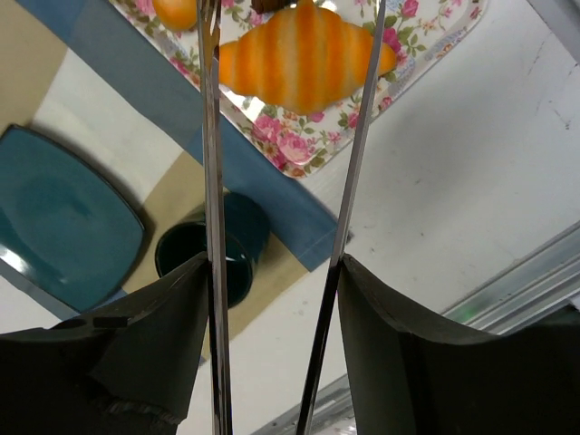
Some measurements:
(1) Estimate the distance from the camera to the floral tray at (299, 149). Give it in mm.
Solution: 331 mm.
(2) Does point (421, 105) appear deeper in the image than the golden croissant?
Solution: Yes.
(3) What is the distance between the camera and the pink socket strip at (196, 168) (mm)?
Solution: Not in the image.
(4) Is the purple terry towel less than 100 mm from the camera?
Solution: Not found.
